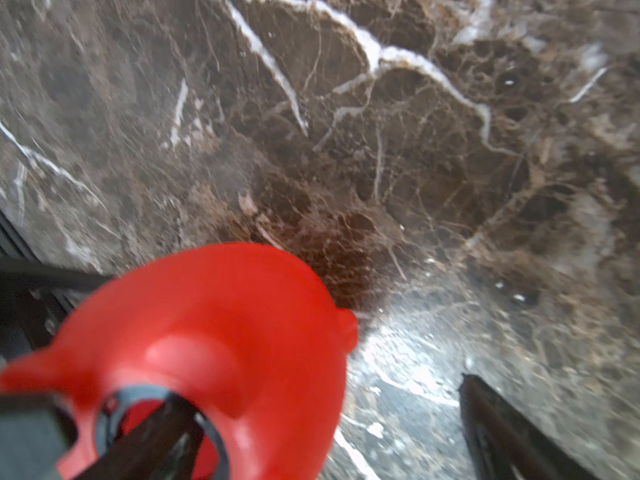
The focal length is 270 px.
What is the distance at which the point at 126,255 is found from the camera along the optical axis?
234 millimetres

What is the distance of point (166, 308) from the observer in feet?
0.288

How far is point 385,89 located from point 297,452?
5.44 inches

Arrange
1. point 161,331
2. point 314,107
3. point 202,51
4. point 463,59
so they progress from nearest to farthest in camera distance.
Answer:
1. point 161,331
2. point 463,59
3. point 314,107
4. point 202,51

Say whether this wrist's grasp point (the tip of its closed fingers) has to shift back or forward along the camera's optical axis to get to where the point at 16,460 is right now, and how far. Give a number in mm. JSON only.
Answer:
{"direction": "back", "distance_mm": 24}

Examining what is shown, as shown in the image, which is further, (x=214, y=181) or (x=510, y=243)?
(x=214, y=181)

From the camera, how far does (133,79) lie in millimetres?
190

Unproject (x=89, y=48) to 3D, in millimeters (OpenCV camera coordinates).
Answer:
(-167, -130, 202)

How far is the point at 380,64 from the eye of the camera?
0.121 m

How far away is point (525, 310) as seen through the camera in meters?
0.115

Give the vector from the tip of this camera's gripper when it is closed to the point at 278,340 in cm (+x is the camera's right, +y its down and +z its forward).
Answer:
(-1.9, -1.9, -0.4)

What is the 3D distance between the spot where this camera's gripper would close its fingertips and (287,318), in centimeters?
3.0

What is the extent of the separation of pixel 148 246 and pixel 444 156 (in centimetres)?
22.0

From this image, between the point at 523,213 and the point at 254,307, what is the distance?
0.113 metres

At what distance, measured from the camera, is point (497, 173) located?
4.32 inches

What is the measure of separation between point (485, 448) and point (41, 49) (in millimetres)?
372

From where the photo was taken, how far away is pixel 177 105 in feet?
0.582

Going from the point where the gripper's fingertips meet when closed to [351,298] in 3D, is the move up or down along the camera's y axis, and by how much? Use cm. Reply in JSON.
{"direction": "up", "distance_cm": 2.0}

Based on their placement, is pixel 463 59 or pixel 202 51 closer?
pixel 463 59

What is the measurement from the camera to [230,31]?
0.495 feet

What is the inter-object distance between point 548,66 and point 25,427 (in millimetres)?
193

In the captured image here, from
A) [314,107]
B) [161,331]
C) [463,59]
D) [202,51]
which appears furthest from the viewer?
[202,51]

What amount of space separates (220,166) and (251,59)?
0.196 ft

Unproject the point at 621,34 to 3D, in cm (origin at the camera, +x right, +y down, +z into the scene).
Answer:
(10.4, -6.6, 8.7)

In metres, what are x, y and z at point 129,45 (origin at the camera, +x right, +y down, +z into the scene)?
(-0.127, -0.121, 0.185)

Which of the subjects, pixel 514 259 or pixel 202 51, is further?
pixel 202 51

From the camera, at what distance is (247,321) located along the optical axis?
8.8 cm
